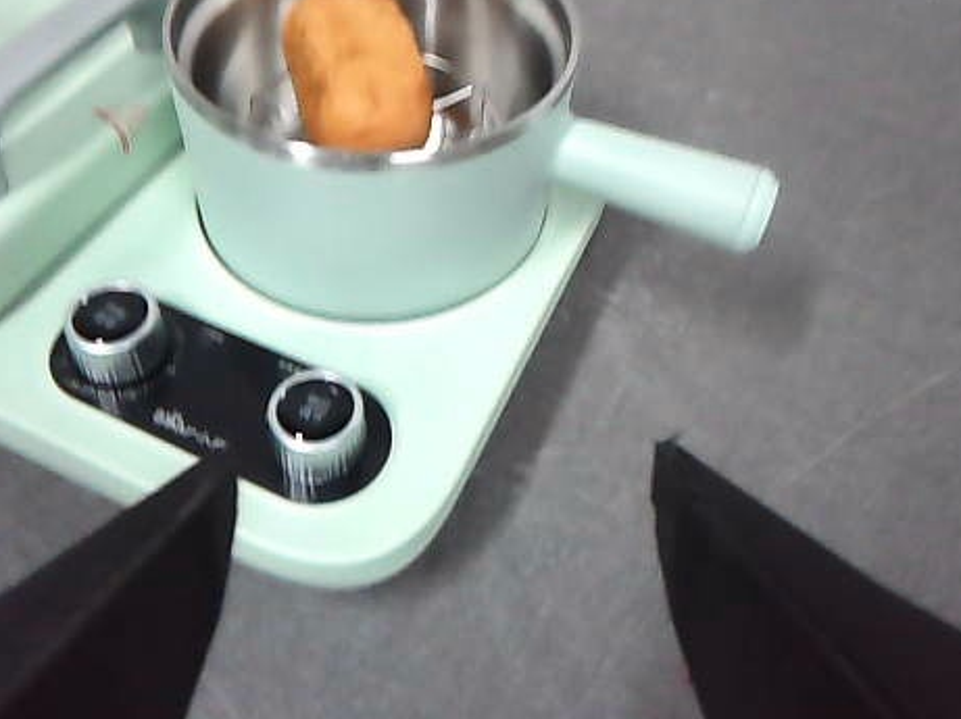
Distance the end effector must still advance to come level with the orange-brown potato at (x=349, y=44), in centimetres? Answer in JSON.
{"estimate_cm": 26.0}
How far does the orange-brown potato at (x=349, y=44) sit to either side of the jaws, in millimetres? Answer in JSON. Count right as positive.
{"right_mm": -36}
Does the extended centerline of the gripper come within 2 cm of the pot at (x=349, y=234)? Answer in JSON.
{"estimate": false}
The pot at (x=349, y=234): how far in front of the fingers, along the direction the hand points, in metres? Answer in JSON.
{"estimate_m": 0.216}
